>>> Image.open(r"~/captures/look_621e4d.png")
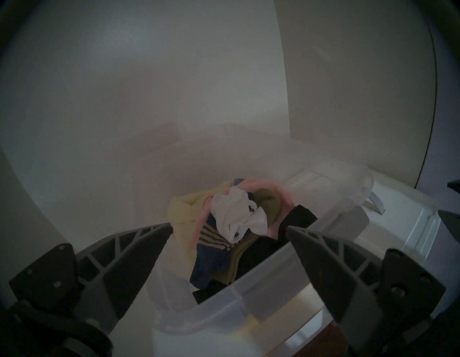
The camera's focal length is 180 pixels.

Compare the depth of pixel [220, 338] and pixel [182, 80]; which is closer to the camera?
pixel [220, 338]
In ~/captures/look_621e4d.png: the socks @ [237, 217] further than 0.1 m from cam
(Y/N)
Y
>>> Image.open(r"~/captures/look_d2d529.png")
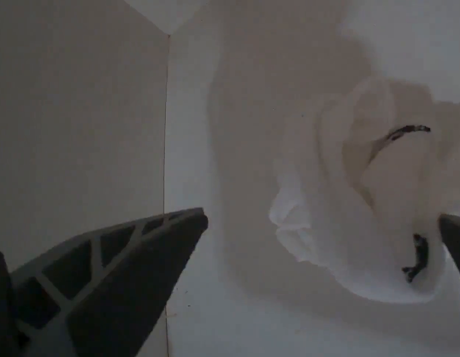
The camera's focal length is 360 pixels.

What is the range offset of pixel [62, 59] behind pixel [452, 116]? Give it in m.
0.161
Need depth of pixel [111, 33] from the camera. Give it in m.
0.384
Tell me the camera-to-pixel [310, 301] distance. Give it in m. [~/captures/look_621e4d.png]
0.276
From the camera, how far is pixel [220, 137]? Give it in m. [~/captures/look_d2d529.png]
0.307
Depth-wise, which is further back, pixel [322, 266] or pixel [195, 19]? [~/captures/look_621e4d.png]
pixel [195, 19]
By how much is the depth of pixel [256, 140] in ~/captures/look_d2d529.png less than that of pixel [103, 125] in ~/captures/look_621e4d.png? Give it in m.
0.163
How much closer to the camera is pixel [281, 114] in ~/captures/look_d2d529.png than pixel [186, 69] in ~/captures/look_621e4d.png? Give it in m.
0.223
